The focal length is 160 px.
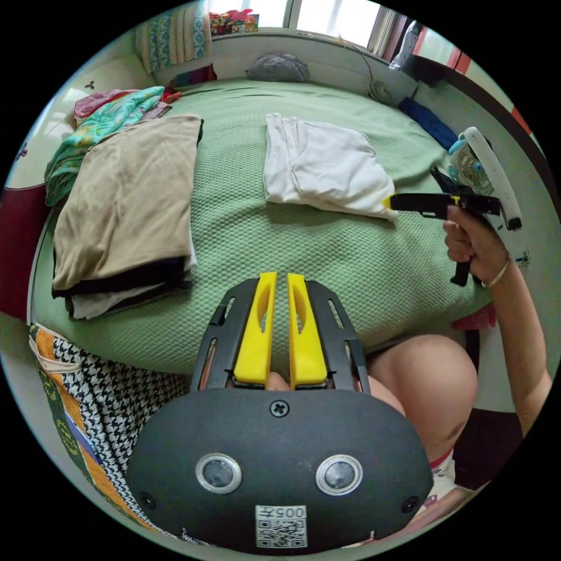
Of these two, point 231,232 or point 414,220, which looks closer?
point 231,232

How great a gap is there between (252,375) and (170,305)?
0.159m

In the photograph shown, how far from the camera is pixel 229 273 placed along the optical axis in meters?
0.180

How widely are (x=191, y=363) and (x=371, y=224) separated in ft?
1.014

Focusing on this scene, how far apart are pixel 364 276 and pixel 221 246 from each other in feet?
0.588

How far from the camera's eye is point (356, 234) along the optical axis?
0.202 metres

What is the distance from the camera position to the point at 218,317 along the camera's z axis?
0.276 feet

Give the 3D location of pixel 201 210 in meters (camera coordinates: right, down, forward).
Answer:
(-0.108, -0.101, 0.187)

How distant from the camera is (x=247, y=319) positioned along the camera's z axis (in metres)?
0.086

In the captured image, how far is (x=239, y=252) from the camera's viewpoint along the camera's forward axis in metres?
0.185

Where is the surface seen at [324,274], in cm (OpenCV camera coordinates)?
(4.8, -1.4, 19.2)

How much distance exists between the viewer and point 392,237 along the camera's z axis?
207 mm

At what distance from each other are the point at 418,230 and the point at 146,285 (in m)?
0.409

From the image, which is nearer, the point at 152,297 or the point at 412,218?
the point at 152,297

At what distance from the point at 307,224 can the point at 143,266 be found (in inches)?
7.76

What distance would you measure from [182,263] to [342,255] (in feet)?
0.612

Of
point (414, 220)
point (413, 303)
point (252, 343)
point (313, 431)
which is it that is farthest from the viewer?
point (414, 220)

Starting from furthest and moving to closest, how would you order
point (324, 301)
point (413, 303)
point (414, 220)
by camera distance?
point (414, 220)
point (413, 303)
point (324, 301)

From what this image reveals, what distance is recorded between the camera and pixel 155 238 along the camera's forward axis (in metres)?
0.129

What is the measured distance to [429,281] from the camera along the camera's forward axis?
199 mm

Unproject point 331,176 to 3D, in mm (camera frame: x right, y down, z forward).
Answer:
(71, -167, 209)

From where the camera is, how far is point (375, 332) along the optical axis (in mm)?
192

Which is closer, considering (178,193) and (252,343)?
(252,343)
